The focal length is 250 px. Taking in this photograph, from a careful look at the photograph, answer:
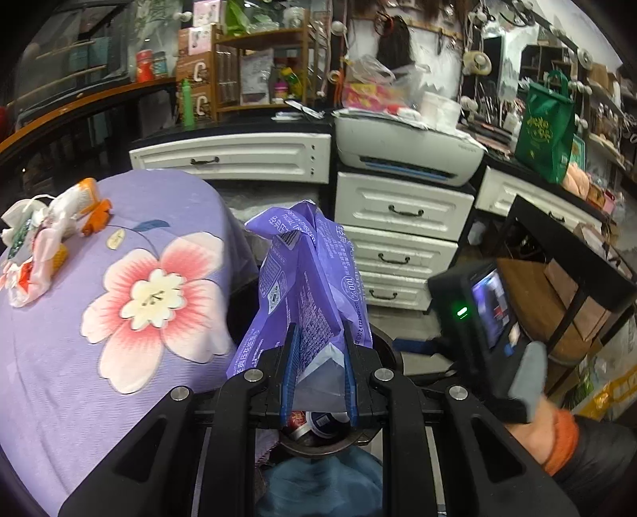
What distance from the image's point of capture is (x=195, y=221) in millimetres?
248

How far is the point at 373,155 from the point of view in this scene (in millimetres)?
584

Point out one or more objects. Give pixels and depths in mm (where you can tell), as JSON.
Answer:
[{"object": "green tote bag", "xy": [545, 127]}, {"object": "purple floral tablecloth", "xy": [119, 358], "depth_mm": 118}]

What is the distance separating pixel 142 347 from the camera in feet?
0.422

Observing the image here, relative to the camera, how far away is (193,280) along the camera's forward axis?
0.591 feet

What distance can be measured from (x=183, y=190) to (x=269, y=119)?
485 millimetres

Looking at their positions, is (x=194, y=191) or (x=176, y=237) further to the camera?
(x=194, y=191)

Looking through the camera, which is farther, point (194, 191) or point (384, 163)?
point (384, 163)

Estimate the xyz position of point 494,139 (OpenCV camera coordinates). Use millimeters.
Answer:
(642, -469, 635)

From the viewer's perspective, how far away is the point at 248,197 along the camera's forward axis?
85.0cm

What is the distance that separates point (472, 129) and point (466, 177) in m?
0.314

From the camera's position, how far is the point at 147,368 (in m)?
0.118

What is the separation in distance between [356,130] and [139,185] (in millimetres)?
508

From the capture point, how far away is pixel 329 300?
110 mm

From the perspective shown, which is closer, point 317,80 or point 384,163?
point 384,163

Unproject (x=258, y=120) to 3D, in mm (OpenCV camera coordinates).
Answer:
(-186, -448, 634)

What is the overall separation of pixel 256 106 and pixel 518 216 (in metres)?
0.901

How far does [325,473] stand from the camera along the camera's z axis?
254 mm
